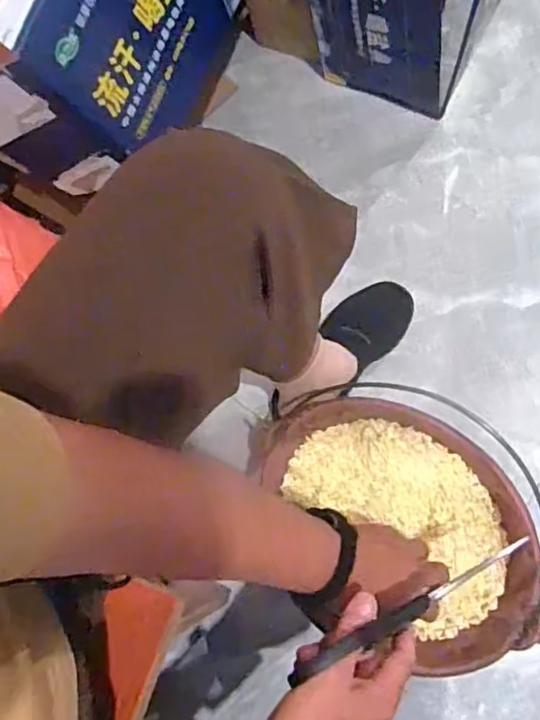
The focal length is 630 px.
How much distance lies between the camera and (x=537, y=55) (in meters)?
0.89

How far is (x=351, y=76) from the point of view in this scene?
87.9 cm

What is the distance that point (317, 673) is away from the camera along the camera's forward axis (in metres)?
0.40

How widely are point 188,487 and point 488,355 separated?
1.839ft

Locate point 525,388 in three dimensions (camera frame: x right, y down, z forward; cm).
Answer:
(32.5, 3.0, 76.6)

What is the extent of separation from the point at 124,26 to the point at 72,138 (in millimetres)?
128

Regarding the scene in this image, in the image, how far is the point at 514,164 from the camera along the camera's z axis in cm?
85.4

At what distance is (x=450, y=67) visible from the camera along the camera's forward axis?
781 millimetres

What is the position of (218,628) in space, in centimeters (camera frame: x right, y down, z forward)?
(-5.5, 31.5, 78.0)

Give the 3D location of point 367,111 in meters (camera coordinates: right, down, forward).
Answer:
(0.149, -0.375, 0.897)

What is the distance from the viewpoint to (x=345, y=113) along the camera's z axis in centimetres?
90.4

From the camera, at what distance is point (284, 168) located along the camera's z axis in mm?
424

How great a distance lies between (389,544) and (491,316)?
383mm

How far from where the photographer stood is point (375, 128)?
0.89m

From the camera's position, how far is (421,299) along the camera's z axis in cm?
82.1
